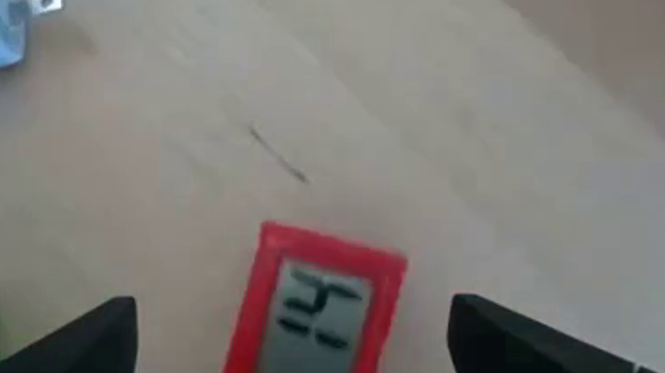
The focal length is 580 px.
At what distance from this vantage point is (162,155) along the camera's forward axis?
158mm

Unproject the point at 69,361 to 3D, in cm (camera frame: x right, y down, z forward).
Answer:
(-3.5, 2.3, 7.1)

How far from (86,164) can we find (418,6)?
0.103 m

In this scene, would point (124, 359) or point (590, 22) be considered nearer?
point (124, 359)

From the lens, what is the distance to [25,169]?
15.7cm

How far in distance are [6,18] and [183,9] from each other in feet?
0.167

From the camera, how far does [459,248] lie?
15.2 cm

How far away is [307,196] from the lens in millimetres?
156

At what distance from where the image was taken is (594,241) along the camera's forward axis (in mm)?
153

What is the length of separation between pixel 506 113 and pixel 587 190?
0.091ft

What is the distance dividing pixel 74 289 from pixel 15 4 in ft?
0.285

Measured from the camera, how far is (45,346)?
75mm

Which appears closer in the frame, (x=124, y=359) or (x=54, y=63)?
(x=124, y=359)

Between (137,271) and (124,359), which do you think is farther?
(137,271)

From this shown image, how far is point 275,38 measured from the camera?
167mm

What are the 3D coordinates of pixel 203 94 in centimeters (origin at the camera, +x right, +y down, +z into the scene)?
(-3.7, -2.6, 16.3)

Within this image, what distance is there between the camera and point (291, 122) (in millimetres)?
161

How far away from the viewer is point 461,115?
16.1 cm

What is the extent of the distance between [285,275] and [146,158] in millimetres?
54

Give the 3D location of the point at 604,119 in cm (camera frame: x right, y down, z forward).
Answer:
(6.8, -1.7, 16.1)
